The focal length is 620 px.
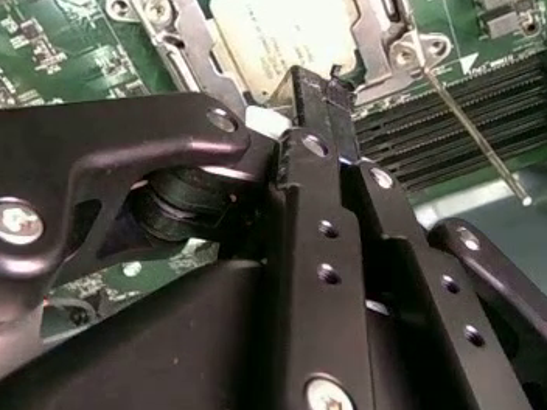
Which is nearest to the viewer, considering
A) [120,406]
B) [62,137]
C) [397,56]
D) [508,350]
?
[120,406]

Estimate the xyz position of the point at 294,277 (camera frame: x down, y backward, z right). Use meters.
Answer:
(0.009, -0.081, 0.003)

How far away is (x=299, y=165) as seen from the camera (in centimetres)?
11.2

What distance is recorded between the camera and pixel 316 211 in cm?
9.8

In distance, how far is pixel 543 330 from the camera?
4.13 inches

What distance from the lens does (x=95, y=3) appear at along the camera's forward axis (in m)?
0.198

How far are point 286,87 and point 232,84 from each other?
2.25 inches

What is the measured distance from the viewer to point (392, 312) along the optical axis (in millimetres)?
99

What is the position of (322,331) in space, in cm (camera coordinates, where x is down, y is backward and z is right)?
(1.5, -7.5, 0.6)

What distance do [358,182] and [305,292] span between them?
0.163ft

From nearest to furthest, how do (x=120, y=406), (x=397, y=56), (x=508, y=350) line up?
(x=120, y=406), (x=508, y=350), (x=397, y=56)

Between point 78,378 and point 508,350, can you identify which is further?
point 508,350

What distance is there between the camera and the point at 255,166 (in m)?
0.117

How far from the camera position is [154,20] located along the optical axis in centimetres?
19.6

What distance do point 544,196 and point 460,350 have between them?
0.570ft

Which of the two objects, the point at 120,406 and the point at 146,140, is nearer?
the point at 120,406

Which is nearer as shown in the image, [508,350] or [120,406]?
[120,406]

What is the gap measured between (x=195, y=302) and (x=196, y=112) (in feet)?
0.143

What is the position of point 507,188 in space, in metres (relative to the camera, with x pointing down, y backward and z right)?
(-0.007, -0.244, 0.092)

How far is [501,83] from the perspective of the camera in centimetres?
21.5

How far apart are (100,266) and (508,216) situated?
17.8 cm

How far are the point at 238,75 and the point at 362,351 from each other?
14.8 cm

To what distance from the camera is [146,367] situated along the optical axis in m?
0.068
